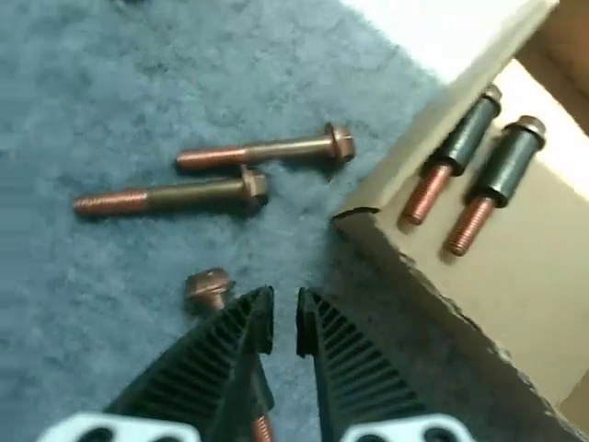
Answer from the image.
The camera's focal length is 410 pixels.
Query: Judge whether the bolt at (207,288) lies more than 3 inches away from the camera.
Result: Yes.
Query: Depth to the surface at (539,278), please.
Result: Roughly 20.8 centimetres.
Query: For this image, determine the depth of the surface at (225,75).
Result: Roughly 18.2 centimetres.
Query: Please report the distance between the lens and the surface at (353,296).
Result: Roughly 18.6 centimetres.
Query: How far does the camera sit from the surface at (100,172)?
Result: Roughly 16.7 centimetres.
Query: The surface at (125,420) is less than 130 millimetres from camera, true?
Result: Yes.
